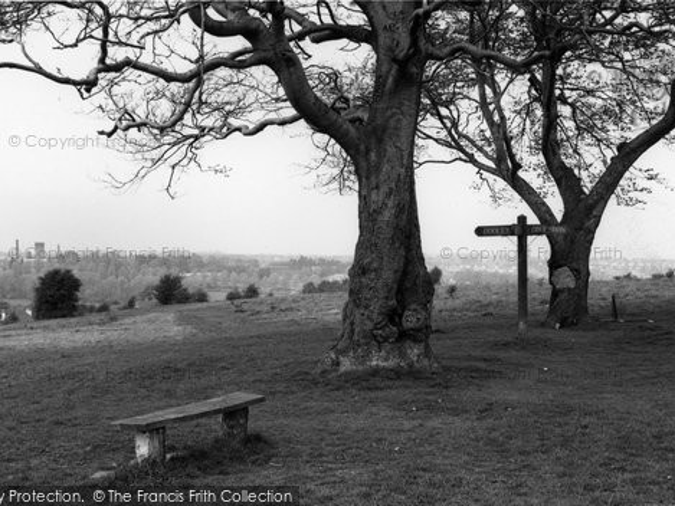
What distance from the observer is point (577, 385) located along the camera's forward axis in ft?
36.1

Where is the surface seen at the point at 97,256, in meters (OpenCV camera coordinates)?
(-15.52, 0.23, 50.73)

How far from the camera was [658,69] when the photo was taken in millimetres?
19057

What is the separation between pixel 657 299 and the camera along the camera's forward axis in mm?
25549

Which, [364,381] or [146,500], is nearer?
[146,500]

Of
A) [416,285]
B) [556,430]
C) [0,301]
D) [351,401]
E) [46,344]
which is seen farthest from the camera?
[0,301]

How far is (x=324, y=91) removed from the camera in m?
18.1

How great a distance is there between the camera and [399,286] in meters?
11.9

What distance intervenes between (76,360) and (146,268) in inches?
1459

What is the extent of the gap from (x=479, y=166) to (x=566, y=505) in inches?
634

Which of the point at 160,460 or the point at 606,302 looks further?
the point at 606,302

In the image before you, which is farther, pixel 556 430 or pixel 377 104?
pixel 377 104

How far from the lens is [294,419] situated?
357 inches

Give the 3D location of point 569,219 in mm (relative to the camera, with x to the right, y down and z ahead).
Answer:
(5428, -792, 18376)

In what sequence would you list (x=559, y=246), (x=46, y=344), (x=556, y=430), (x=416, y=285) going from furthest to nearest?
(x=46, y=344), (x=559, y=246), (x=416, y=285), (x=556, y=430)

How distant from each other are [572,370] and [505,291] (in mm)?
20039

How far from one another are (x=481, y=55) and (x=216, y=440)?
23.7ft

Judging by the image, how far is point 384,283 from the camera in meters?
11.7

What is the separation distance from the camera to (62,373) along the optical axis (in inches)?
546

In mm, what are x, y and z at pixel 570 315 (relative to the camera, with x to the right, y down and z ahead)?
(5406, 1452, 18188)

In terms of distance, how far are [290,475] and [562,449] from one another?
2.58 m

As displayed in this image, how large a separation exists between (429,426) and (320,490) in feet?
8.97

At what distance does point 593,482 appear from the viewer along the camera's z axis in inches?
241
